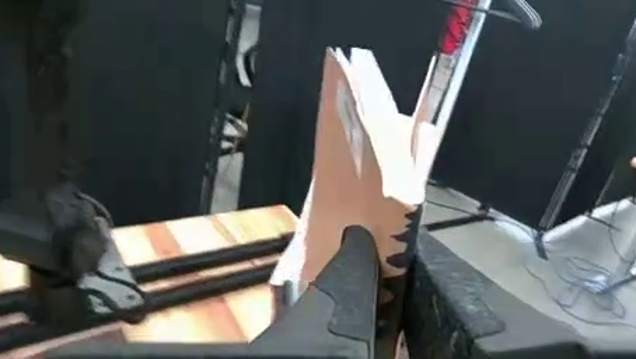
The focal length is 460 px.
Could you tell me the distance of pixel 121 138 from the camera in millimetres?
1305

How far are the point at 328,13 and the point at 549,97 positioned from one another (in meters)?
1.638

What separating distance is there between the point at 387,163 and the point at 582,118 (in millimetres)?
2732

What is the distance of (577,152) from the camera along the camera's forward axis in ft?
8.100

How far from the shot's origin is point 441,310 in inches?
2.70

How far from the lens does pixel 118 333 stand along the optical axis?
53.5 cm

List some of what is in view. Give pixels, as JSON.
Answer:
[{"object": "thin brown folder", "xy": [359, 177]}]

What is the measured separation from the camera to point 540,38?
7.922 feet

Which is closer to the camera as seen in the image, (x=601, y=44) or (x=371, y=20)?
(x=371, y=20)

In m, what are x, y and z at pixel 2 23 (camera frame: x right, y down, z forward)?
(-0.247, -0.123, 0.360)

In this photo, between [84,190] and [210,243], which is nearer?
[210,243]

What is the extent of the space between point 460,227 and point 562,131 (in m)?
0.794

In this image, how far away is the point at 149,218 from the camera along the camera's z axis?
148.4cm

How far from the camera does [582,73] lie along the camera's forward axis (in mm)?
2337

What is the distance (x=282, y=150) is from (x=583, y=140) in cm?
180.5

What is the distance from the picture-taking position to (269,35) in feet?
4.596

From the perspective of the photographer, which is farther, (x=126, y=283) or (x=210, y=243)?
(x=210, y=243)

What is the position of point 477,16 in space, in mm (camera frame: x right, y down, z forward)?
(502, -516, 1387)
